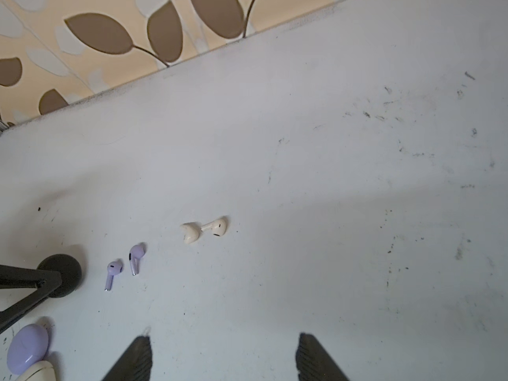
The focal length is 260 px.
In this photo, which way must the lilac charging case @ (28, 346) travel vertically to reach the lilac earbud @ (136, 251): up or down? Up
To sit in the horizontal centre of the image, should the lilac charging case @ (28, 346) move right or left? Right
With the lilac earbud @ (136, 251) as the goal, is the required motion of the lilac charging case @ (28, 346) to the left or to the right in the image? Right
